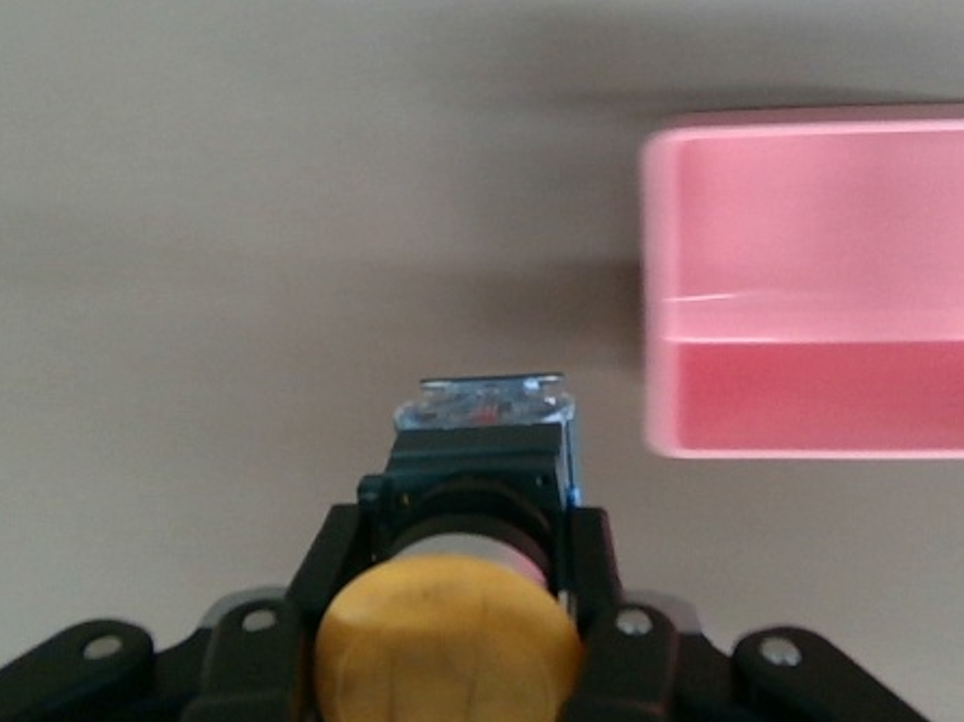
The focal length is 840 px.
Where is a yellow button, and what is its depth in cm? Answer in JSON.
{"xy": [448, 660], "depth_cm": 11.2}
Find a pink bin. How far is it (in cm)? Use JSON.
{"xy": [885, 282], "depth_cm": 31.9}
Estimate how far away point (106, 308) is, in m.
0.352
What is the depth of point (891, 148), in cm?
30.2
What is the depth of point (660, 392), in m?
0.282
